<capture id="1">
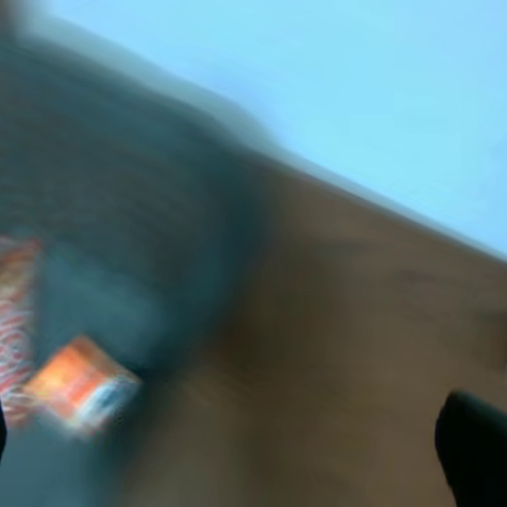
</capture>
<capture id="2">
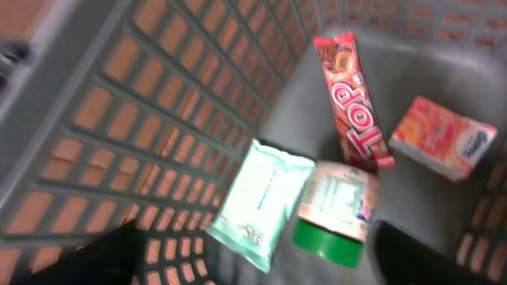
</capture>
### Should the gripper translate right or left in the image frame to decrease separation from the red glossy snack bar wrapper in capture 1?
left

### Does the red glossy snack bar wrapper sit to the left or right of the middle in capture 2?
right

